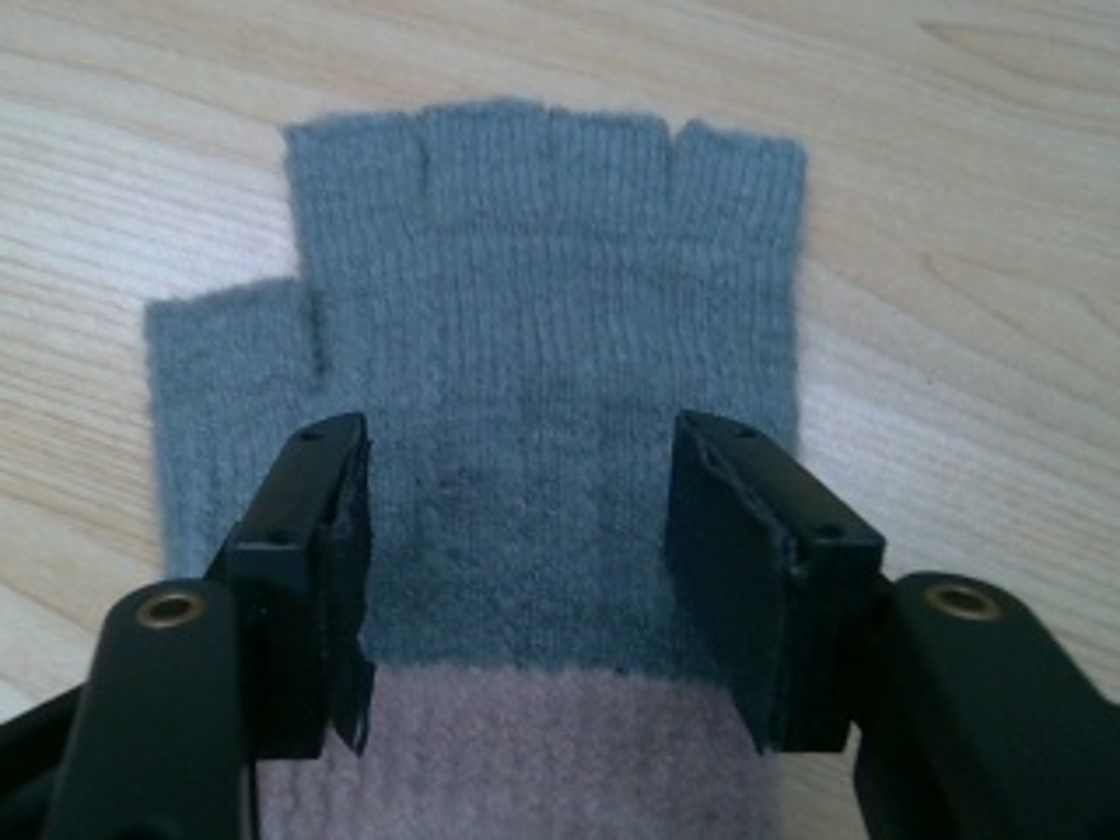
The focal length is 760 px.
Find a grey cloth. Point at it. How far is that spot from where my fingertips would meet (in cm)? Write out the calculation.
Where the fingertips would meet: pixel (517, 464), depth ~ 11.2 cm
Grey cloth: pixel (537, 299), depth ~ 12.7 cm
Forward = object depth - fingertip depth = 12.7 - 11.2 = 1.5 cm
Right of the fingertips ~ 0.4 cm
Down from the fingertips ~ -2.7 cm
Distance = sqrt(forward**2 + right**2 + down**2) = sqrt(1.5**2 + 0.4**2 + (-2.7)**2) = 3.1 cm
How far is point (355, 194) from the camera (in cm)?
14.6
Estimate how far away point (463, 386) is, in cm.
11.8
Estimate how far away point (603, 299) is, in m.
0.128
